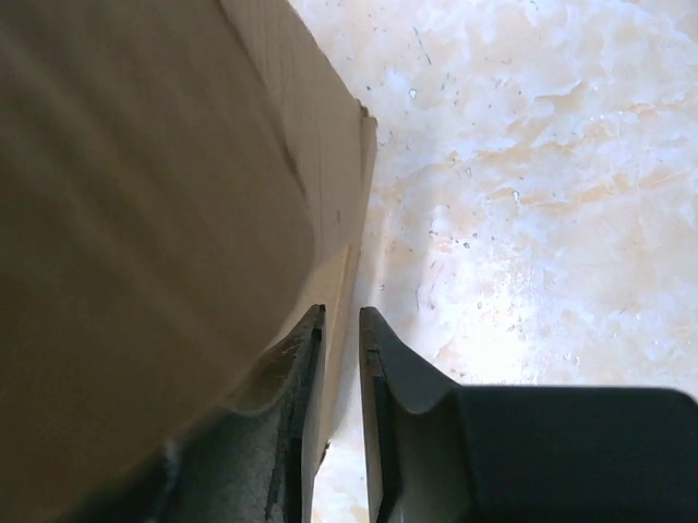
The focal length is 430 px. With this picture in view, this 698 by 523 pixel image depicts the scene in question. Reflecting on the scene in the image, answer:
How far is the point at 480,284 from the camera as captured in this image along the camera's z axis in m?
0.247

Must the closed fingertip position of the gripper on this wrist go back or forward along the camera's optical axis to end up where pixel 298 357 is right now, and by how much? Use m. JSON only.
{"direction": "back", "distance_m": 0.051}

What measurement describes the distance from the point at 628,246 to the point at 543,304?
56mm

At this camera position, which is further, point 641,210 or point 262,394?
point 641,210

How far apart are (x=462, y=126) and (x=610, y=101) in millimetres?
81

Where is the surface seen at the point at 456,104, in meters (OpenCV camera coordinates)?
(0.062, -0.093, 0.246)

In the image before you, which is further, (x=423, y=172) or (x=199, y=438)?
(x=423, y=172)

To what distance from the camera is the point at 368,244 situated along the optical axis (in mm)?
253

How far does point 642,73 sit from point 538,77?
5.6 centimetres

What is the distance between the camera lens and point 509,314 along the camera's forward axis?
0.245 metres

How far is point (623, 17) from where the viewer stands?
0.768 ft

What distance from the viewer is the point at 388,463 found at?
0.069 meters

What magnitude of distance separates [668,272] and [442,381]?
8.54 inches

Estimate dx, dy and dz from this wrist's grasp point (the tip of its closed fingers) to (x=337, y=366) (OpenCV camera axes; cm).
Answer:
(-0.3, 4.1, 10.6)

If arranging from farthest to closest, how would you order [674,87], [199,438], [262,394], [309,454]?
[674,87] > [309,454] > [262,394] > [199,438]

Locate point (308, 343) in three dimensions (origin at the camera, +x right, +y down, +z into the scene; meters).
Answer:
(-0.010, 0.020, 0.109)

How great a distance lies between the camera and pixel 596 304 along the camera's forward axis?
0.239 meters

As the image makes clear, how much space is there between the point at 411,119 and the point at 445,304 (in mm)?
110

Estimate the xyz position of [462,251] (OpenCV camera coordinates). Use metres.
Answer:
(0.066, -0.008, 0.247)

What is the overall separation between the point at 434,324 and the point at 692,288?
5.57 inches

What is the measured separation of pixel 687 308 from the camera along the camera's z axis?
0.233 m

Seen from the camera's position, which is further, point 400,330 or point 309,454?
point 400,330

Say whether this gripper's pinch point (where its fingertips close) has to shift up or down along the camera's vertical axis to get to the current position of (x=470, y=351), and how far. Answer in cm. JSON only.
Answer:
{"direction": "down", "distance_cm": 3.0}

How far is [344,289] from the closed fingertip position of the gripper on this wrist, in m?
0.102

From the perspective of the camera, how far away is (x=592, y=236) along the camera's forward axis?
23.8 centimetres

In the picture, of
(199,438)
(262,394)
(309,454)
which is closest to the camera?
(199,438)

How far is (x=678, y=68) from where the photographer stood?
0.759 feet
